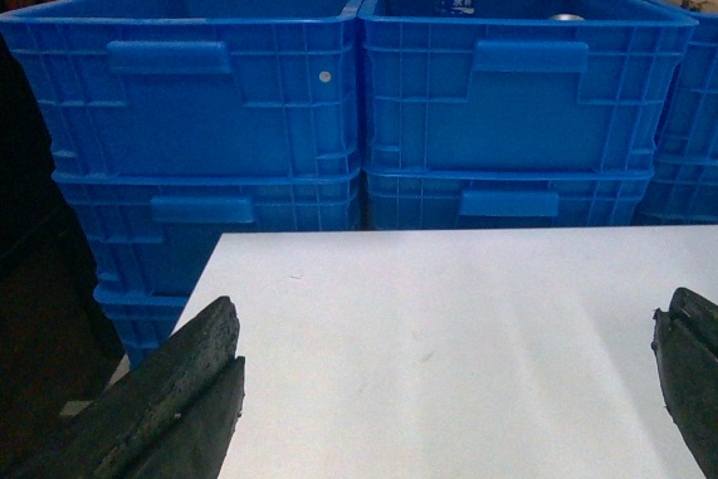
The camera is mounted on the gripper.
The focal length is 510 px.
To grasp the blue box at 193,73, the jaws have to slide left.
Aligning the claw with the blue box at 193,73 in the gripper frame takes 19.7 cm to the left and 6.3 cm down.
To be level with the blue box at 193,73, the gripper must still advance 37.9 cm.
